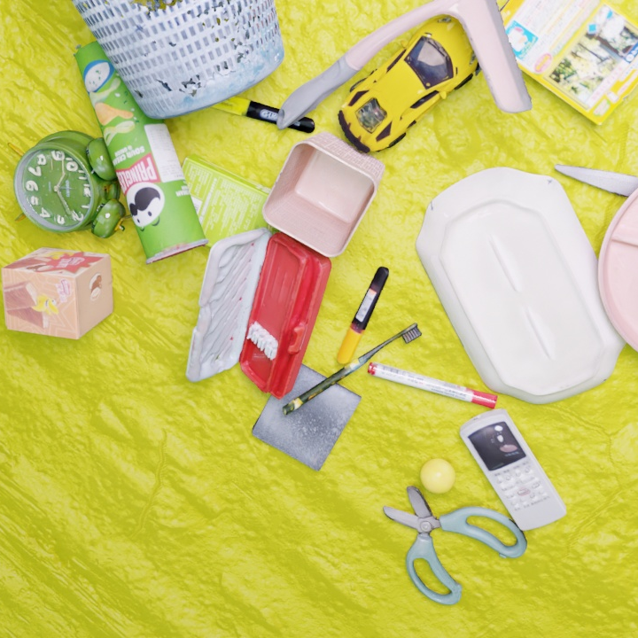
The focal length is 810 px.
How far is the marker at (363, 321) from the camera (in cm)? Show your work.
Edge pixels: (384, 266), (340, 364)
Physical size across the line of sight ~ 12.0 cm
Apparent size = sqrt((384 - 340)**2 + (364 - 266)**2) = 107 px
Distance = focal length * physical size / apparent size = 810 * 12.0 / 107 = 90.8 cm
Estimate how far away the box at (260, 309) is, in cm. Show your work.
Edge pixels: (287, 235), (244, 374)
Physical size across the line of sight ~ 15.7 cm
Apparent size = sqrt((287 - 244)**2 + (374 - 235)**2) = 145 px
Distance = focal length * physical size / apparent size = 810 * 15.7 / 145 = 87.7 cm
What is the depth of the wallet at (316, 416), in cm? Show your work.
Edge pixels: (325, 377), (283, 452)
Physical size across the line of sight ~ 10.3 cm
Apparent size = sqrt((325 - 283)**2 + (452 - 377)**2) = 86 px
Distance = focal length * physical size / apparent size = 810 * 10.3 / 86 = 97.0 cm
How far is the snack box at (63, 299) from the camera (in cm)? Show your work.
Edge pixels: (2, 293), (113, 293)
Physical size across the line of sight ~ 13.0 cm
Apparent size = 113 - 2 = 111 px
Distance = focal length * physical size / apparent size = 810 * 13.0 / 111 = 94.9 cm
